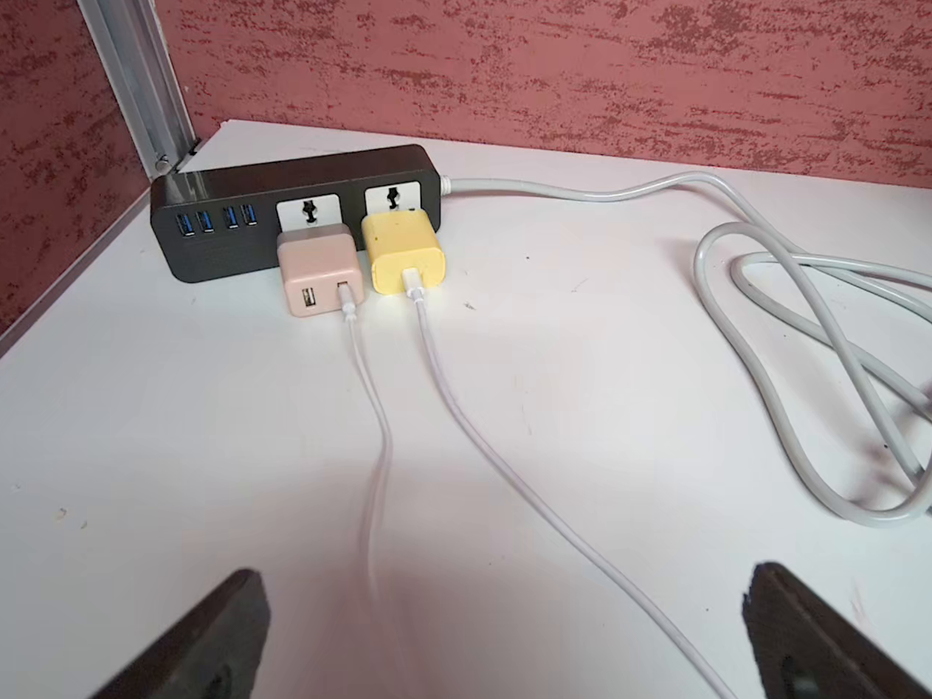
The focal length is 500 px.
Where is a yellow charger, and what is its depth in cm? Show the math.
Position in the image: (401, 241)
Opposite edges: (368, 257), (438, 243)
Apparent span = √((438 - 368)² + (257 - 243)²) = 71 px
True span ≈ 4.0 cm
Depth = focal length × true span / apparent span = 500 × 4.0 / 71 = 28.2 cm
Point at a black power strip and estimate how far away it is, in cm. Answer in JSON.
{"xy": [219, 213], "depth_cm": 26.7}
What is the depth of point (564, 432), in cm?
23.7
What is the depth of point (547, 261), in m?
0.329
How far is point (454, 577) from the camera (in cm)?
18.8
